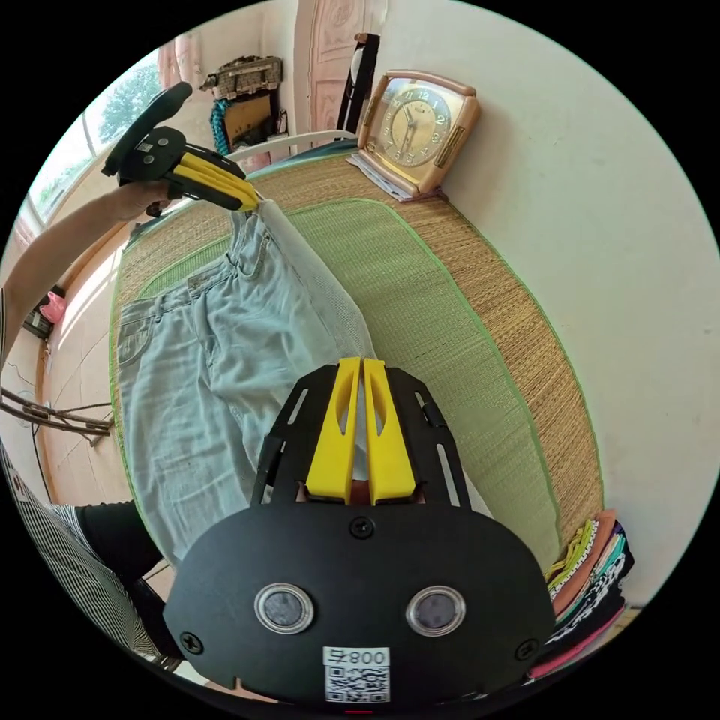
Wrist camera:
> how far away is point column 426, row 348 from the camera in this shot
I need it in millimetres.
It's about 298 millimetres away.
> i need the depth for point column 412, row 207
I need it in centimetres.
38.4 centimetres from the camera.
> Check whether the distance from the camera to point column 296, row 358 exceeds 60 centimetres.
No.
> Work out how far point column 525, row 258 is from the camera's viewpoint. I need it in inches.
It's roughly 12.5 inches from the lens.
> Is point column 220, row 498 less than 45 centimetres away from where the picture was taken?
Yes.
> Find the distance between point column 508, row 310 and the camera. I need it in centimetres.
The camera is 33.2 centimetres from point column 508, row 310.
